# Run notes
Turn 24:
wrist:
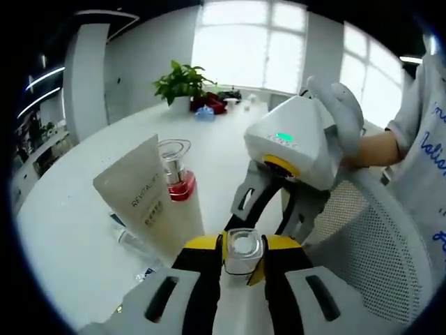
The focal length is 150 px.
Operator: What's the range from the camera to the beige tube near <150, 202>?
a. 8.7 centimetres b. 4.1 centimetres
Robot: a
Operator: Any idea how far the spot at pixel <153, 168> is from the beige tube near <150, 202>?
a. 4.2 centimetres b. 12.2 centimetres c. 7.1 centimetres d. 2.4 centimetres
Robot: d
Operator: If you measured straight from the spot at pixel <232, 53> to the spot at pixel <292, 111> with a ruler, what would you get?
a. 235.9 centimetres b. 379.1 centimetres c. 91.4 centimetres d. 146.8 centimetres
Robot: a
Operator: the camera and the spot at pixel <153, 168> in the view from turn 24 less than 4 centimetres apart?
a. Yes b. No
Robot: b
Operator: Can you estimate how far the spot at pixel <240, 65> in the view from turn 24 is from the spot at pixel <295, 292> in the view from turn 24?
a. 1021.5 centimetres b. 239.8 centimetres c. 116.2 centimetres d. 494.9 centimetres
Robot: b
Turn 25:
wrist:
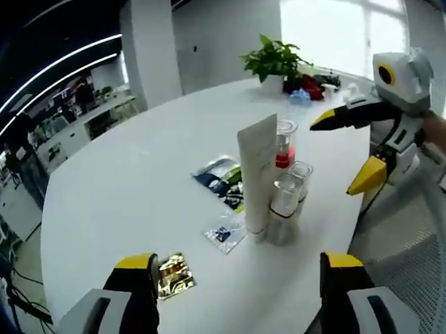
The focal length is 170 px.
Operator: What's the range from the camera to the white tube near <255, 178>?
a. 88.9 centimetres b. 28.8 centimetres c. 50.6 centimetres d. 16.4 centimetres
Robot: d
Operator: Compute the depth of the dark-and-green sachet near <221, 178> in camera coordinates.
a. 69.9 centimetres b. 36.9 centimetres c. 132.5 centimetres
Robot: b
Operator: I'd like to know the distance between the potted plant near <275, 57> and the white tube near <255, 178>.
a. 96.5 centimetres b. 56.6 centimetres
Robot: a
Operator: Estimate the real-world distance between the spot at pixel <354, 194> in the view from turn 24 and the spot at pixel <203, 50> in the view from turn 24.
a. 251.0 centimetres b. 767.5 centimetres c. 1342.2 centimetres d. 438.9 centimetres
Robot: a
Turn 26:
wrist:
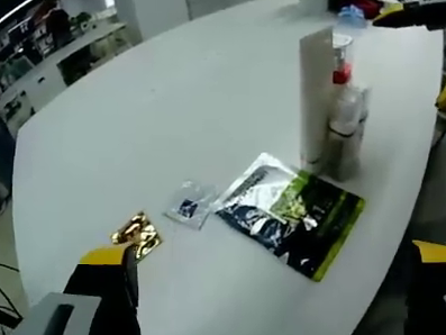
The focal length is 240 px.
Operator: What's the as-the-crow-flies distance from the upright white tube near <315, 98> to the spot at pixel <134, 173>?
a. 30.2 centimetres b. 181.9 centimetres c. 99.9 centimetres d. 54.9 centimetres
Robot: a
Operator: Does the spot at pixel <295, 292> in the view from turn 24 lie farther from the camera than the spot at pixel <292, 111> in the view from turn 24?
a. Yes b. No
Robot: b
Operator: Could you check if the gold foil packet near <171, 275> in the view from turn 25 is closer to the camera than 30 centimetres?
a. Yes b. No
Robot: a
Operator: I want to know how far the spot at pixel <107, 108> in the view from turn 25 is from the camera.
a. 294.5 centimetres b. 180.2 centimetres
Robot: b
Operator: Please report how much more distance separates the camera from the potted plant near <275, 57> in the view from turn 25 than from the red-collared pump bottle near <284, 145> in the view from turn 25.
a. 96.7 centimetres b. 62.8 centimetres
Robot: b
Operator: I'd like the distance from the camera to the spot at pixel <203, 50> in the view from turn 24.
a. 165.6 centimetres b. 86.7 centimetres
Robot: a
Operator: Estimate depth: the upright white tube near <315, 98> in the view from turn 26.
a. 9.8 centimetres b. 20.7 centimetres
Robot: b
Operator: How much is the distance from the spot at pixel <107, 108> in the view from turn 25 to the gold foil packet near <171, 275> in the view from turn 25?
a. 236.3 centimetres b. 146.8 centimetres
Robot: a
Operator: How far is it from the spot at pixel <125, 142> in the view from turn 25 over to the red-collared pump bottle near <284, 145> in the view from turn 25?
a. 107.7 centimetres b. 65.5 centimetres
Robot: b
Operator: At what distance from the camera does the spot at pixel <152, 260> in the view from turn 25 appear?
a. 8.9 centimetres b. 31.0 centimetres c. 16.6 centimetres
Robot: a
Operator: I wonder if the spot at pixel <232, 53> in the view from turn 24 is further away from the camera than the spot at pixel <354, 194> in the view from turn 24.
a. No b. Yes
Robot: b
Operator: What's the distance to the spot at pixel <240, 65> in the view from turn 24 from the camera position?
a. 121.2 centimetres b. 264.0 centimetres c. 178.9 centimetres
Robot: c
